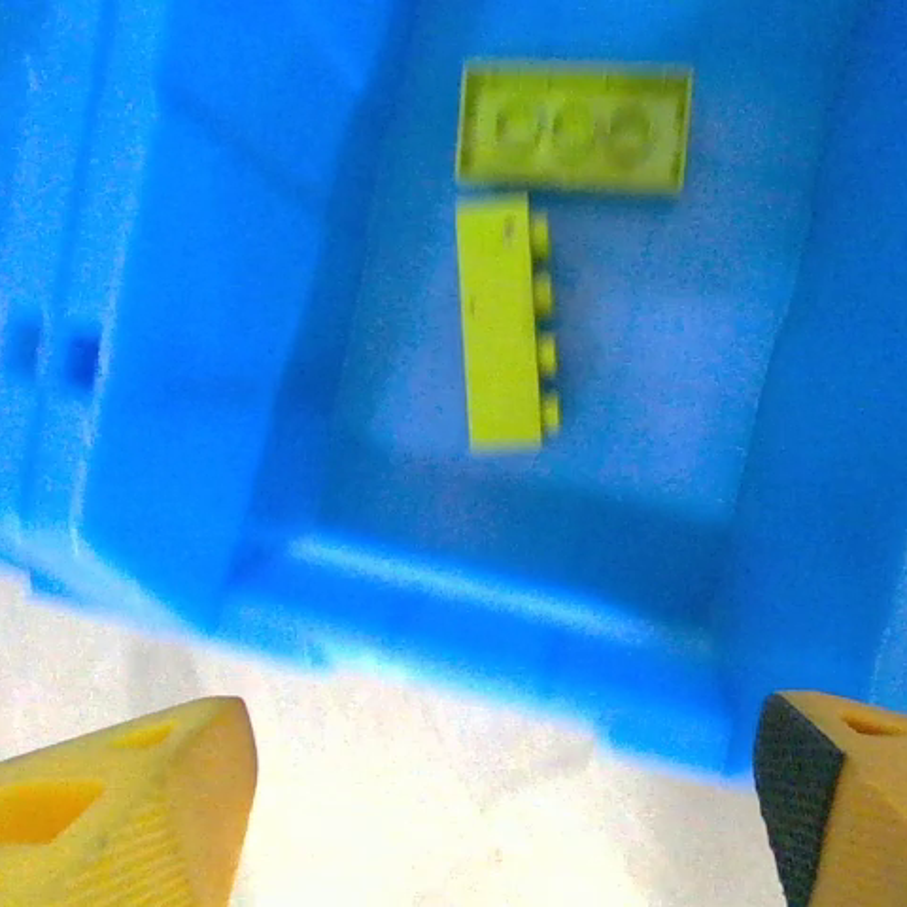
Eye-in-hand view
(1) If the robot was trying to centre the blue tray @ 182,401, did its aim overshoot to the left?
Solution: No
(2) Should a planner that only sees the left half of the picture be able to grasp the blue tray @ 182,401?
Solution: Yes
